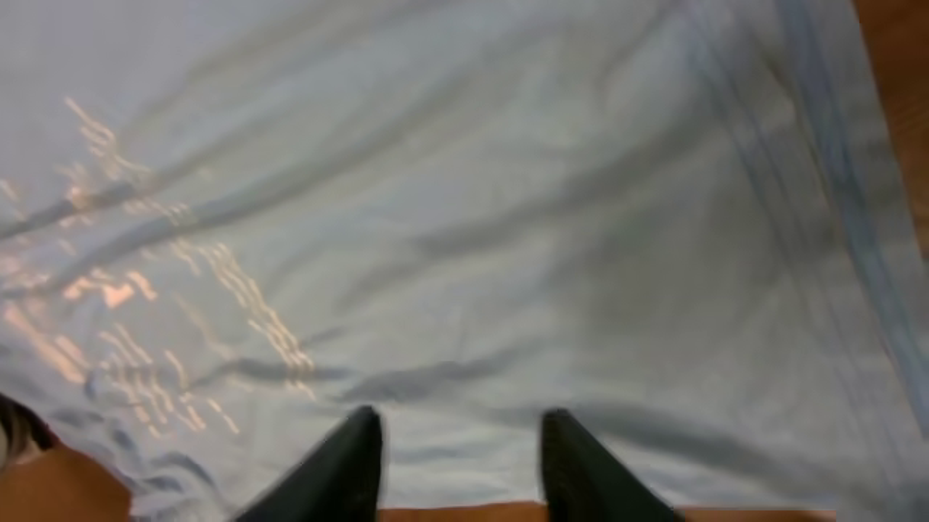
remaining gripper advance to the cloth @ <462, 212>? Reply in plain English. Around 108mm to go.
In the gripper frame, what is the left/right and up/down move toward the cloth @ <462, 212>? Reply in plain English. Go 0mm right and 10mm up.
